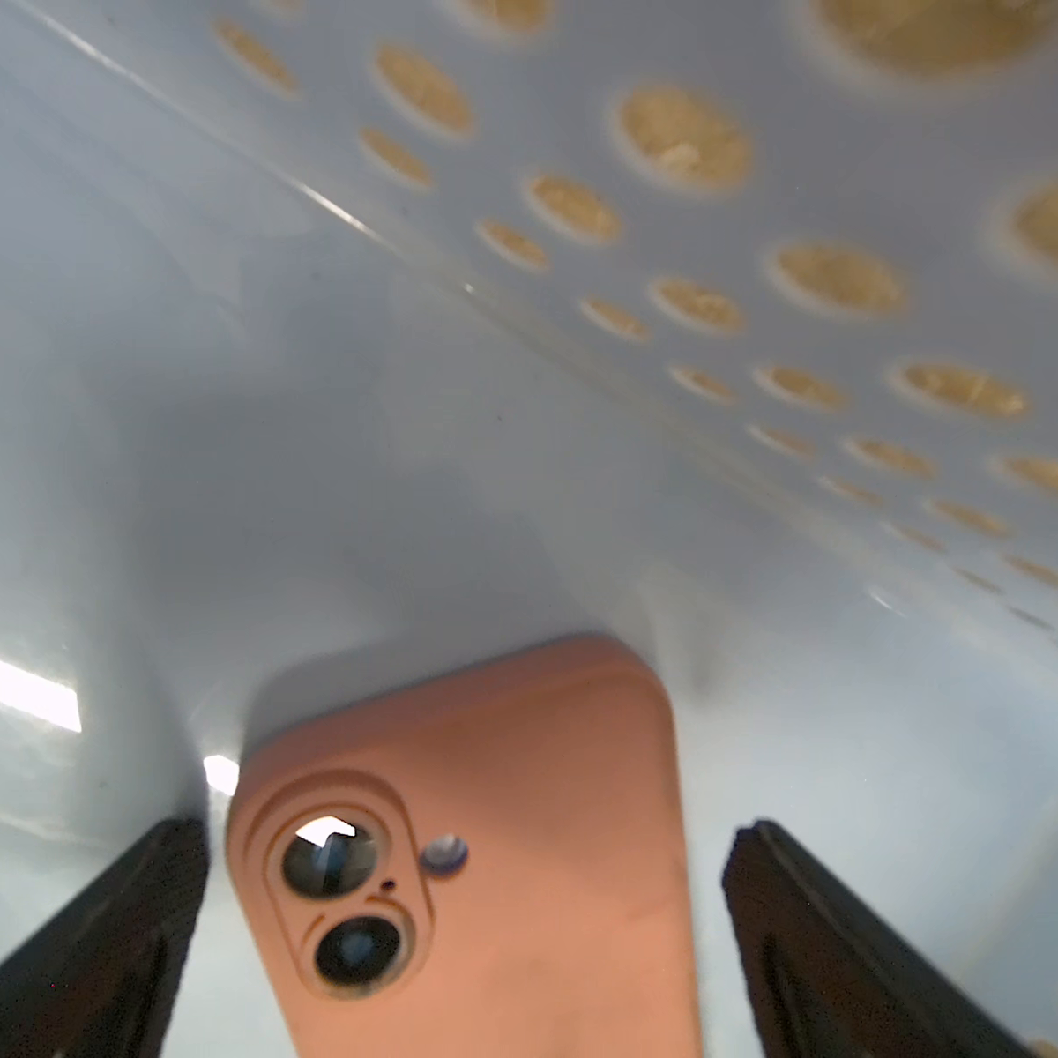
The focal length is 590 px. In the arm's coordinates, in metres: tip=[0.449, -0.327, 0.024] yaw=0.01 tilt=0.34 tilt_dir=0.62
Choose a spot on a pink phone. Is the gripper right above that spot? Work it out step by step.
Pink phone: at (460, 850)
Where the gripper would land: (474, 848)
Offset right in the picture ≈ -0.003 m
Offset up in the picture ≈ 0.005 m
Picture right, in the arm's axes = (cos(yaw), sin(yaw)) = (cos(0.01), sin(0.01)) = (1.000, 0.010)
Picture up, in the arm's axes = (-sin(yaw), cos(yaw)) = (-0.010, 1.000)
Move = offset right × picture right + offset up × picture up = -0.003 × (1.000, 0.010) + 0.005 × (-0.010, 1.000) = (-0.003, 0.005) m
Target = tip + move = (0.449, -0.327) + (-0.003, 0.005) = (0.446, -0.322) m
Distance to move = √((-0.003)² + 0.005²) = 0.006 m
Lined up (within 0.02 m)? 0.006 < 0.02, so yes
